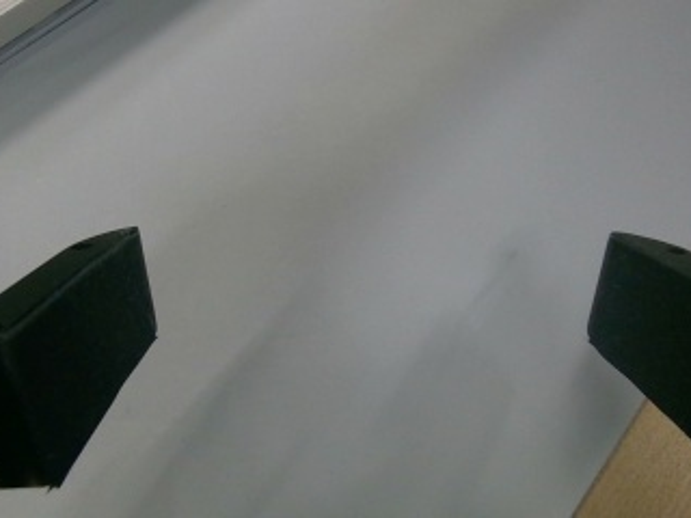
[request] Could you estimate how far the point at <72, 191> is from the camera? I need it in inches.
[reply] 6.0 in or so.
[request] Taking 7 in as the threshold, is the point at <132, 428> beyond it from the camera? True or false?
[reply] False.
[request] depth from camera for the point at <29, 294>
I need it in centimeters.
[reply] 6.6 cm or so.
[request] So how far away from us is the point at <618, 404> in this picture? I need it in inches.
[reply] 4.3 in.
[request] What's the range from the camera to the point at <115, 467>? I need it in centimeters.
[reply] Maybe 11.1 cm.
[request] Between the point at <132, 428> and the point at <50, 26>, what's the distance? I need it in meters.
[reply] About 0.173 m apart.
